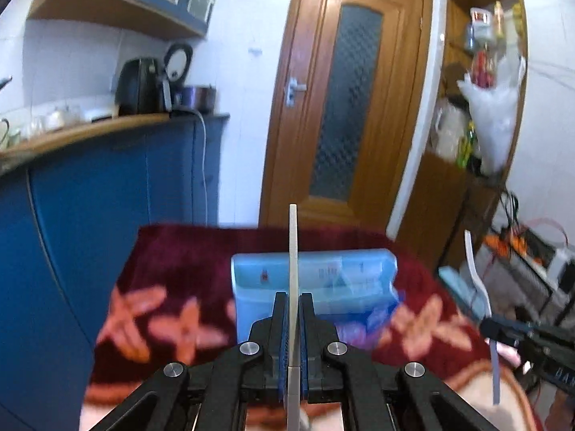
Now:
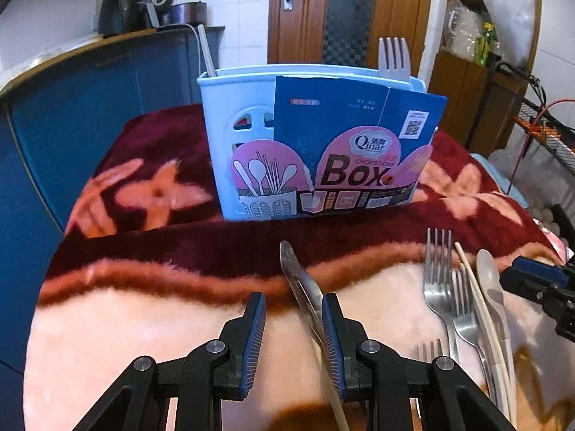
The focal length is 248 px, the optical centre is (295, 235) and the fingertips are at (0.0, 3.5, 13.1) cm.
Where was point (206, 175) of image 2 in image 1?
[224, 320]
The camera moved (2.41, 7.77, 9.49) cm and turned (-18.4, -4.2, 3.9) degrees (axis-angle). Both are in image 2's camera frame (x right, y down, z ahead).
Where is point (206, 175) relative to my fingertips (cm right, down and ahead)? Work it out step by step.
Same point in image 1: (224, 320)
Lens distortion: too large to triangulate
Depth by eye ≈ 23.5 cm
Right of the camera ≈ -9.0 cm
Down from the camera ≈ -6.1 cm
From the fingertips = (right, down, depth) - fingertips = (-9.0, -6.1, 23.5) - (0.0, 3.5, 13.1) = (-9.0, -9.6, 10.4) cm
Would closing now pinch that exact spot? no
